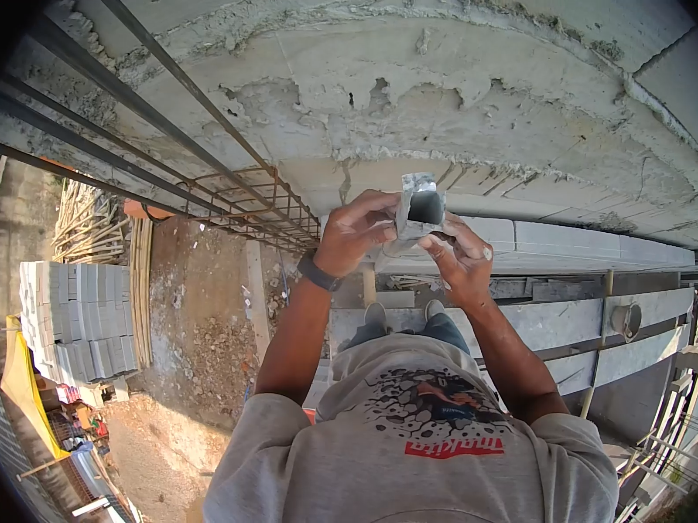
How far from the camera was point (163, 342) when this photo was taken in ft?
10.839

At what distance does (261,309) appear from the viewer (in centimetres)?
101.5

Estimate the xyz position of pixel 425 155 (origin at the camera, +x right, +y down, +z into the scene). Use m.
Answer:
(0.136, -0.194, 0.446)

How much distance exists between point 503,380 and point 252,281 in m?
0.924

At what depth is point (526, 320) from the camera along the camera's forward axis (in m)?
1.291

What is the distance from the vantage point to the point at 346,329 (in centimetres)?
137.4

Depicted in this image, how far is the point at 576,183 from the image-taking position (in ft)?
1.394

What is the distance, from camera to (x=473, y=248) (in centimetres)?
30.1

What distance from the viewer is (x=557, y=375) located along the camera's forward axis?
124.8 centimetres

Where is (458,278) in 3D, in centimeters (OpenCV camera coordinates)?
(13.6, 2.0, 31.3)

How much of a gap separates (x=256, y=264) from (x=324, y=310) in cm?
70.2

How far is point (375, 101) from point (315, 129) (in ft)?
0.333

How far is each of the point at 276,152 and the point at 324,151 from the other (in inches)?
3.45

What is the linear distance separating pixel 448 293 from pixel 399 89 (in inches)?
10.55

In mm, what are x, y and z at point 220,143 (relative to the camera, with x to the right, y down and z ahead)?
(-215, -194, 377)

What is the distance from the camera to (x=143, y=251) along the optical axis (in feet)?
11.220

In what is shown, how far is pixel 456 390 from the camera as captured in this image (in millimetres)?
354
